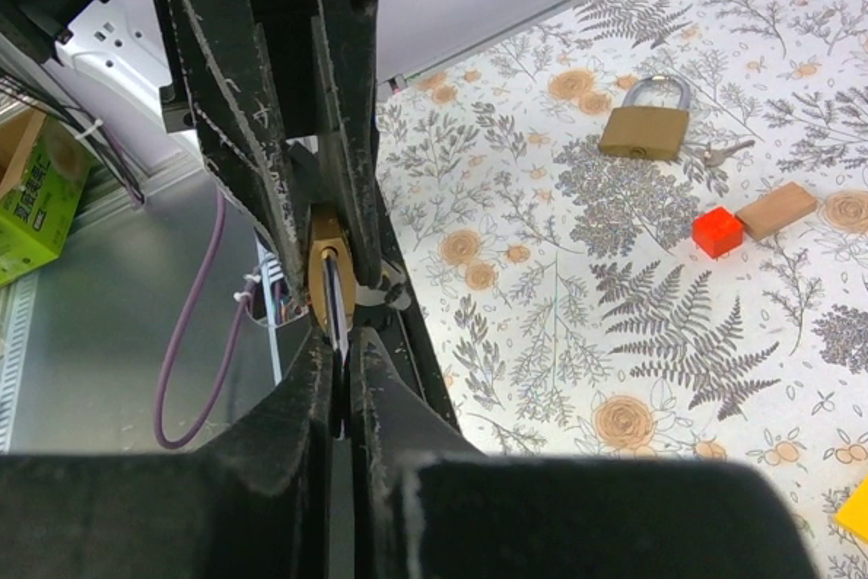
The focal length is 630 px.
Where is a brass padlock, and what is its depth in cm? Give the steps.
Location: (644, 131)
Opposite edges: (612, 112), (687, 120)
Span in pixels = sqrt((687 - 612)**2 + (120 - 112)**2) = 75 px
Real span ~ 6.4 cm
Depth = focal length * real span / span in pixels = 630 * 6.4 / 75 = 53.8 cm
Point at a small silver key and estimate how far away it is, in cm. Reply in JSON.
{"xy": [712, 156], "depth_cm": 54.0}
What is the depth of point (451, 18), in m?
0.81
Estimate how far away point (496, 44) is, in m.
0.74
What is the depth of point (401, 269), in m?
0.61
